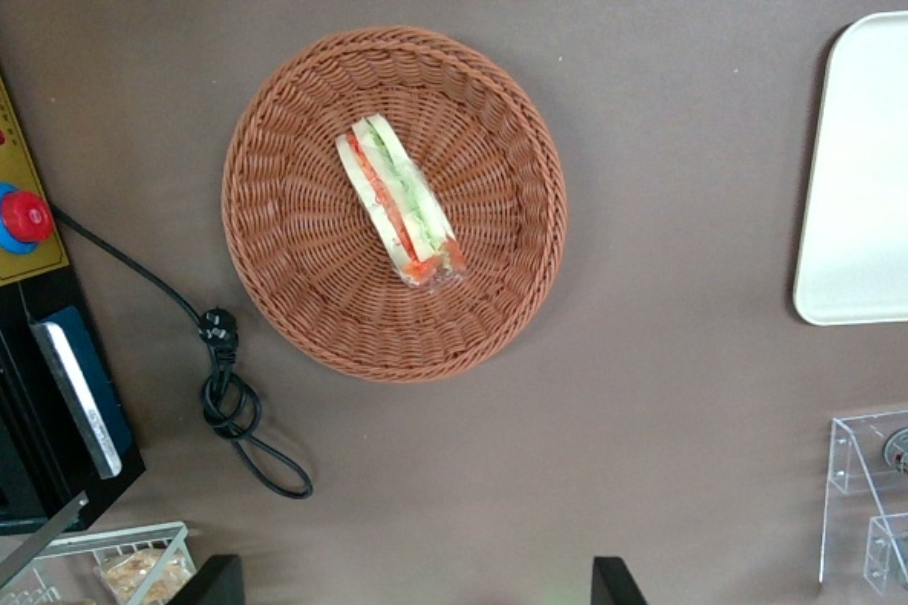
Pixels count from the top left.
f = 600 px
sideways move to the basket seen at <279, 276> (mm)	left: 157
forward reach from the jaw tips to the basket seen at <279, 276> (mm)	400
the basket seen at <279, 276> offset above or below gripper aim (wrist camera) (mm)	up: 79
